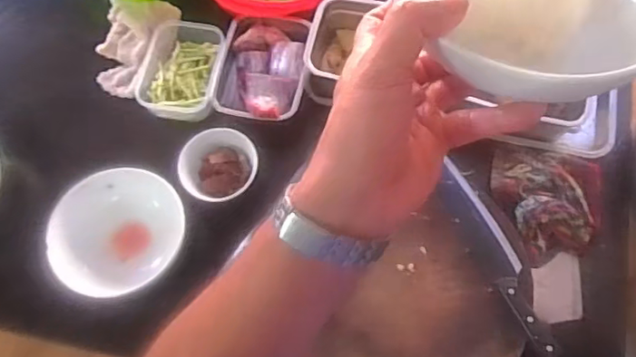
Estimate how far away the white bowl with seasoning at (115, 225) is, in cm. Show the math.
Endpoints: (44, 234), (185, 234)
Actual span ≈ 18.8 cm
Span in pixels = 185 − 44 = 141 px
Focal length ≈ 550 px
Depth = focal length × actual span / span in pixels = 550 × 18.8 / 141 = 73.3 cm
